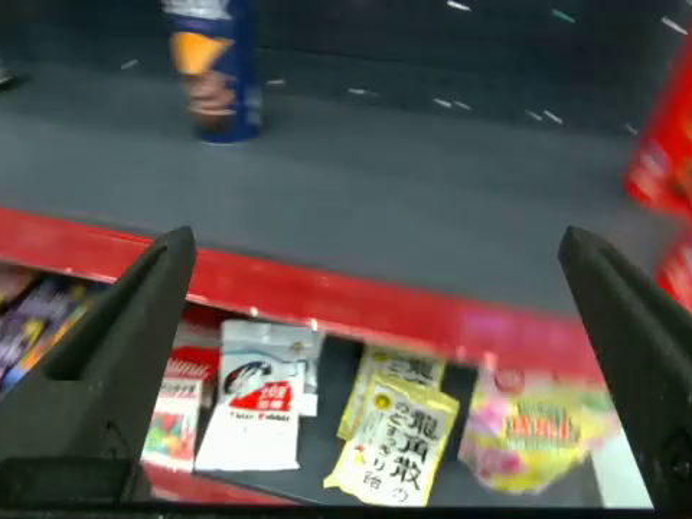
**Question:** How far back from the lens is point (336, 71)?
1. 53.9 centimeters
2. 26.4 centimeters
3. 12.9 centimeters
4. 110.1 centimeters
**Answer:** 1.

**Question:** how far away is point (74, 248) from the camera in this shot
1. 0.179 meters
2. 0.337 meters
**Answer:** 2.

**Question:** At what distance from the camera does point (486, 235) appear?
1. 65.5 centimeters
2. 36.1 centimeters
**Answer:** 2.

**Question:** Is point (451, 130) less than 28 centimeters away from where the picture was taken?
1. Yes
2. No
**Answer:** 2.

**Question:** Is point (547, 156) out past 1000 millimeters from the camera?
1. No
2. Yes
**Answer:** 1.

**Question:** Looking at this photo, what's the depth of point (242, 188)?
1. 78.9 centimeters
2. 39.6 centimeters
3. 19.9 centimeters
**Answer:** 2.

